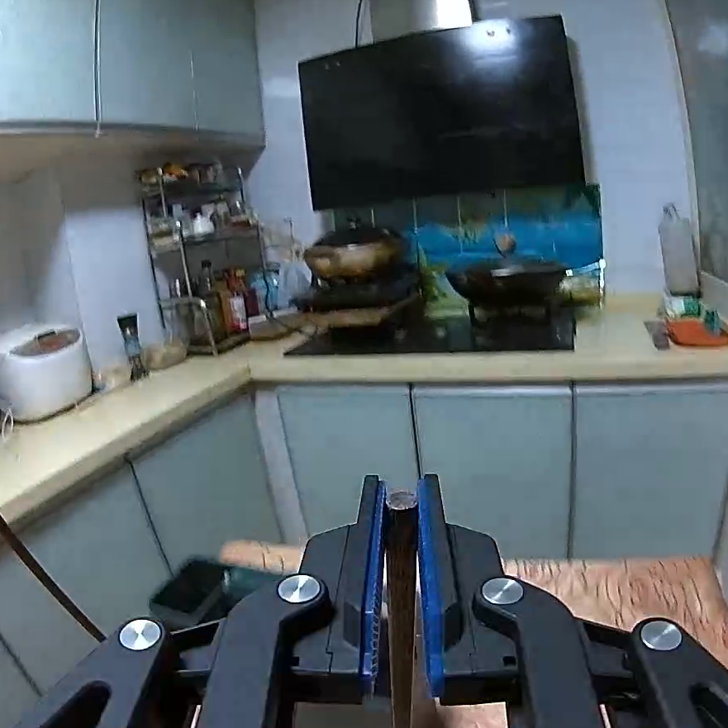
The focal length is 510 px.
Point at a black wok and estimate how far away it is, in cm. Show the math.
Pixel: (489, 283)
Edge pixels: (450, 283), (560, 283)
Span in pixels = 560 - 450 = 110 px
Actual span ≈ 27.5 cm
Distance from the camera = focal length × actual span / span in pixels = 510 × 27.5 / 110 = 127.5 cm
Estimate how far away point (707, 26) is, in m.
0.816
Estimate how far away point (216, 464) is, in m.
1.165
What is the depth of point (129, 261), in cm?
133.0
